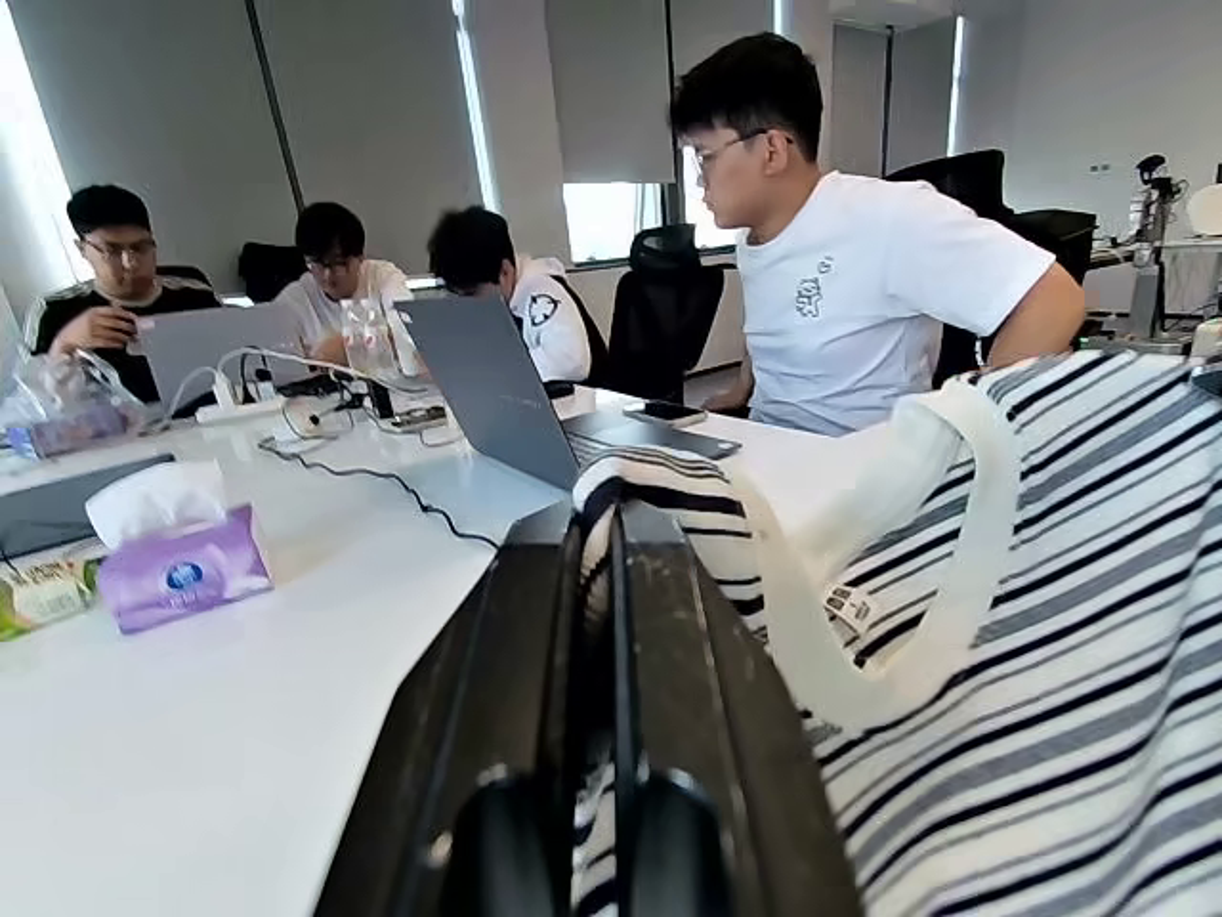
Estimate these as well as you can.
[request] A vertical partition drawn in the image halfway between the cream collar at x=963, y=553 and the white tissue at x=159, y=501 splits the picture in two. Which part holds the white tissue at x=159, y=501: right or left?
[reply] left
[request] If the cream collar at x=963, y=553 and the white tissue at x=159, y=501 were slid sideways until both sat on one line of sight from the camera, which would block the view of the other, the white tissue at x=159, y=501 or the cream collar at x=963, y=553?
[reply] the cream collar
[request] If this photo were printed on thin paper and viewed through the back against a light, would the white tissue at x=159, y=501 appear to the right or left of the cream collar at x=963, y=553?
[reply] right
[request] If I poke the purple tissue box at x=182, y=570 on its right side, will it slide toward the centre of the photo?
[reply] no
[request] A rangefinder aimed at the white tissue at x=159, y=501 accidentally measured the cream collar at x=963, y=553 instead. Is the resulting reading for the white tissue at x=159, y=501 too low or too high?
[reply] too low
